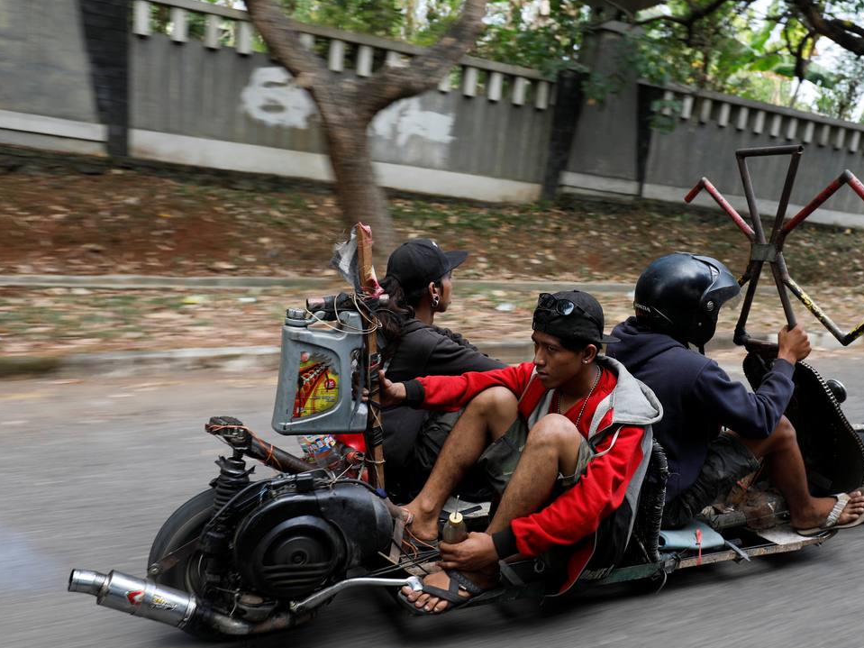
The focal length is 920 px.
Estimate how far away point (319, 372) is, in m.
2.686
